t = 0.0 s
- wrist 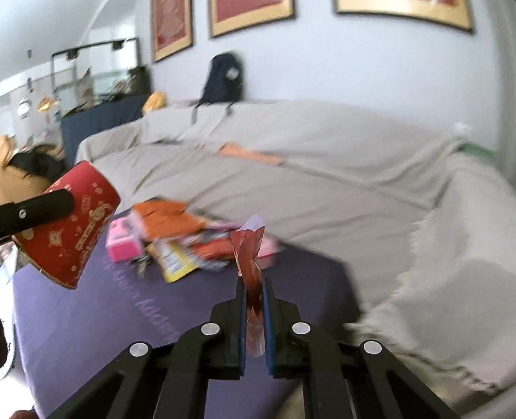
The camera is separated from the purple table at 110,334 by twenty-five centimetres.
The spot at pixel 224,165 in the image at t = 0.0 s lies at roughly one hundred four centimetres from the camera.
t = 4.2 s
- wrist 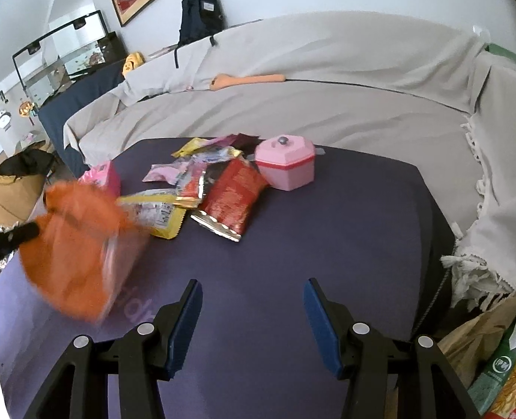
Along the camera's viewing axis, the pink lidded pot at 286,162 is twenty-two centimetres out.
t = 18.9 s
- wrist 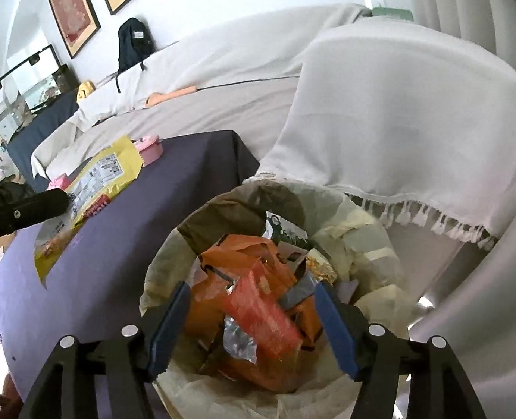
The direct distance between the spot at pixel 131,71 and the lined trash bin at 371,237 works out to one hundred forty-nine centimetres.
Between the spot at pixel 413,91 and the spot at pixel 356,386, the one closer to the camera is the spot at pixel 356,386.
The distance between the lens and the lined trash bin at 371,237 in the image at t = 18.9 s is seventeen centimetres.
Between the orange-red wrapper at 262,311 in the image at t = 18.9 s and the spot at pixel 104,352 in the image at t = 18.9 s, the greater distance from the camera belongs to the orange-red wrapper at 262,311 in the image at t = 18.9 s.
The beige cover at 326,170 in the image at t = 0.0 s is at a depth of ninety-one centimetres.
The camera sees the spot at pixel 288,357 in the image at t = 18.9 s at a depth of fifteen centimetres.
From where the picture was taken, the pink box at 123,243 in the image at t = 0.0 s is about forty centimetres away.
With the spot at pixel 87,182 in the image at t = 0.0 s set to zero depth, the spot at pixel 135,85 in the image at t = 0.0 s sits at one hundred eighty centimetres.
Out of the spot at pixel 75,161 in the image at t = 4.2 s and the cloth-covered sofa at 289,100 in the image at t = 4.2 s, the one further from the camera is the spot at pixel 75,161 in the image at t = 4.2 s.
